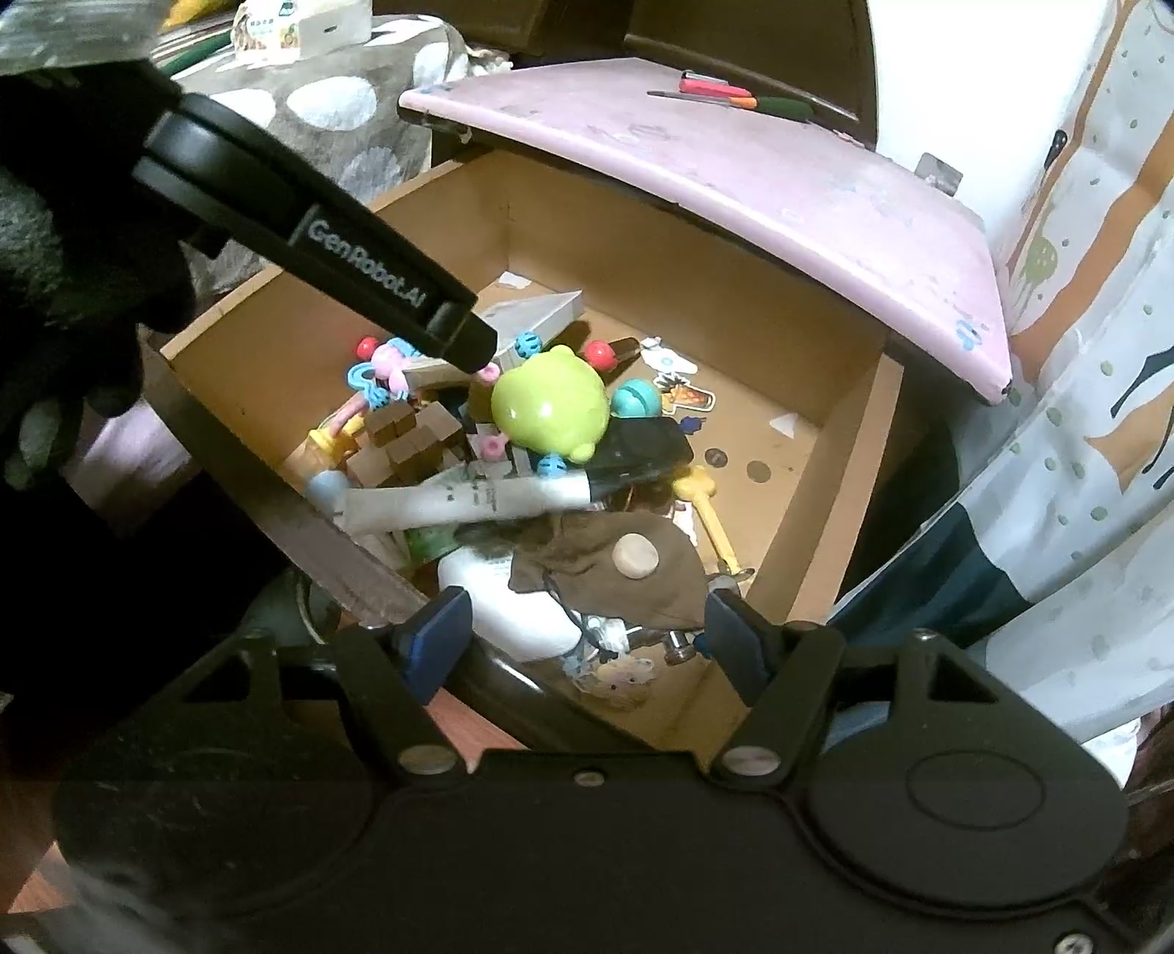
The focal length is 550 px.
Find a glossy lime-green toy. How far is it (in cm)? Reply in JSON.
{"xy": [552, 402], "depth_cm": 29.7}
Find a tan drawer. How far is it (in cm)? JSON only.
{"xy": [772, 339], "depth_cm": 41.5}
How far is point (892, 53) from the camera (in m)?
0.406
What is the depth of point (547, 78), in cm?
40.7
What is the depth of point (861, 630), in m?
0.421
